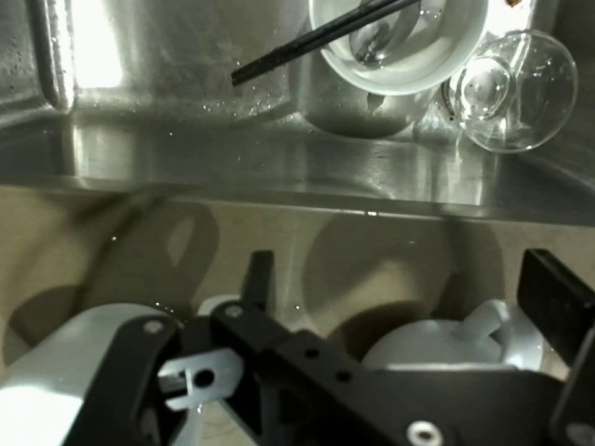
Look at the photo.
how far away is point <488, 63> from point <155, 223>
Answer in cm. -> 28.1cm
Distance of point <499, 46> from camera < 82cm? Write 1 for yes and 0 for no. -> 1
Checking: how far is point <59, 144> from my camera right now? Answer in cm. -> 32.5cm
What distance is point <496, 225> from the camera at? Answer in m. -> 0.201m
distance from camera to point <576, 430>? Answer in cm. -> 6.8cm
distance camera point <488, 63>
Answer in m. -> 0.346m
